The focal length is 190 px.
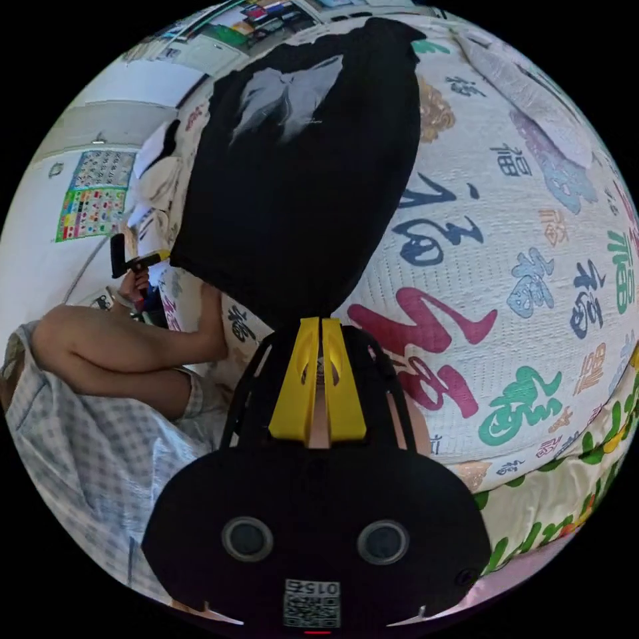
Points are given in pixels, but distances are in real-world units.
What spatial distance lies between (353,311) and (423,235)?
0.127m

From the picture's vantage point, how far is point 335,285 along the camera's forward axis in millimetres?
243

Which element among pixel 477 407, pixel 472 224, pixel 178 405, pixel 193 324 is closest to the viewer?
pixel 472 224

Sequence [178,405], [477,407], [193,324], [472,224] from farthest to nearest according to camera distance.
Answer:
[193,324] → [178,405] → [477,407] → [472,224]

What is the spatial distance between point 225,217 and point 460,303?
1.312 ft

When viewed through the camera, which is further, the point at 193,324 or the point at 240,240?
the point at 193,324

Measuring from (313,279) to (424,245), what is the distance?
0.484 ft

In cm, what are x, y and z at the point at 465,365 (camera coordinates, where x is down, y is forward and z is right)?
(5.0, 19.2, 18.7)

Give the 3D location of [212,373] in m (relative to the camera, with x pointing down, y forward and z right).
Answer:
(0.152, 0.526, -0.338)

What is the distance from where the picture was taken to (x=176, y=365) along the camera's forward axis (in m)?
0.342

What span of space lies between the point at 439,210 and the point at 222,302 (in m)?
0.427

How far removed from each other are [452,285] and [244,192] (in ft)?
1.133

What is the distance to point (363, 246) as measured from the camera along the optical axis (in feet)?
0.692

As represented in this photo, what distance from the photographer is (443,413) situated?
0.220 metres

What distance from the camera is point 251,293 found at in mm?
312

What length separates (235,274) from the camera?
31.8cm

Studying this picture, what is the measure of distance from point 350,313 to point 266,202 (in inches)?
8.46

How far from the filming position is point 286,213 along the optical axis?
0.238 m

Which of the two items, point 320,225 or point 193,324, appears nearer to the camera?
point 320,225

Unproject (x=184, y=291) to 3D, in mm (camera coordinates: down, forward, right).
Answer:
(-101, 471, -406)

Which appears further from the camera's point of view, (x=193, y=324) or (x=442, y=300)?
(x=193, y=324)

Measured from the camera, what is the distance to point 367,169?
0.173 m

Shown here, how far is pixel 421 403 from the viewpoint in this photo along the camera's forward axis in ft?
0.762
